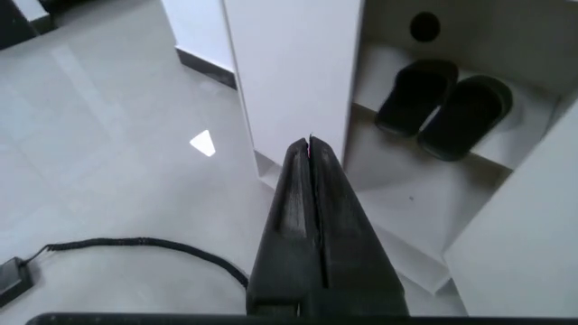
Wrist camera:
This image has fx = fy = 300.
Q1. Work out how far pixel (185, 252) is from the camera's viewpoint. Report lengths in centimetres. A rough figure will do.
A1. 77 cm

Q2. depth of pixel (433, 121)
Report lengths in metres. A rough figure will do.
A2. 0.45 m

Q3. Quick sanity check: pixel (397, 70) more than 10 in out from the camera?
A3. yes

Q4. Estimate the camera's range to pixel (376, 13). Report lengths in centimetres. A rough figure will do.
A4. 59 cm

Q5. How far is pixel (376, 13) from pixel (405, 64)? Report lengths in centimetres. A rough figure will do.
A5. 12 cm

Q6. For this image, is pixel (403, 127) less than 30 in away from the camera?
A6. yes

